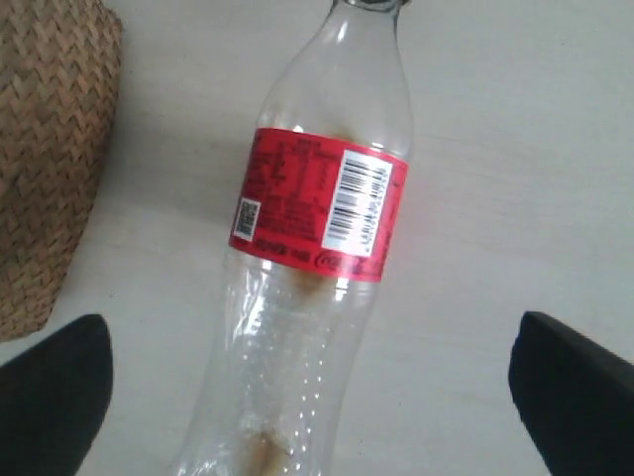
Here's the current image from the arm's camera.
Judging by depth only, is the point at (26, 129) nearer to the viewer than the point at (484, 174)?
Yes.
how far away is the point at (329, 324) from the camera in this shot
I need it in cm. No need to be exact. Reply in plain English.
The depth of the point at (329, 324) is 22 cm.
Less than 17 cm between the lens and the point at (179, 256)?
No.
